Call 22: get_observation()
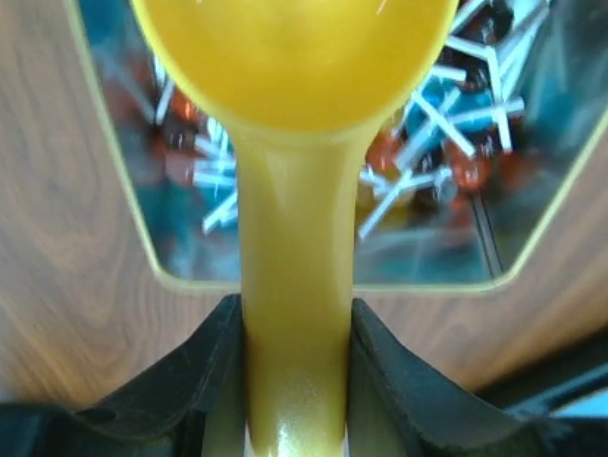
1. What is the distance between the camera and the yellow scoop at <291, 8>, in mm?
116
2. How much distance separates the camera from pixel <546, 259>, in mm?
265
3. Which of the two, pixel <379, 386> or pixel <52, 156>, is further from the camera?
pixel <52, 156>
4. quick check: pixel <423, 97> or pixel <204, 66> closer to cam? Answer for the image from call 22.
pixel <204, 66>
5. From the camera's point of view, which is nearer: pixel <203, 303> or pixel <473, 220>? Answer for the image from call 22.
pixel <473, 220>
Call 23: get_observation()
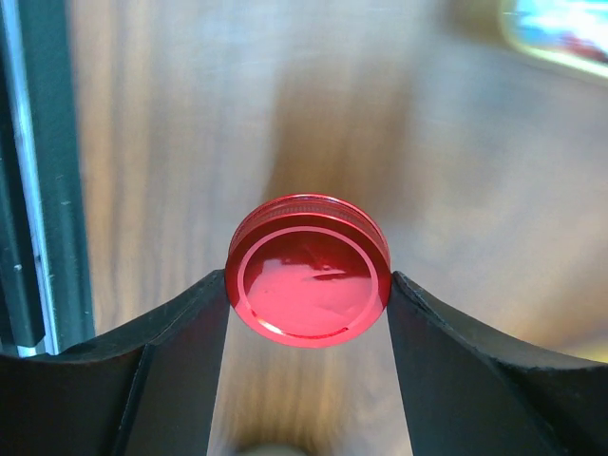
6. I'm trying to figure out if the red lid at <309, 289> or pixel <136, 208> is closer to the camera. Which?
red lid at <309, 289>
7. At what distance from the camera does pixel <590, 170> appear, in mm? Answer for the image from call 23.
156
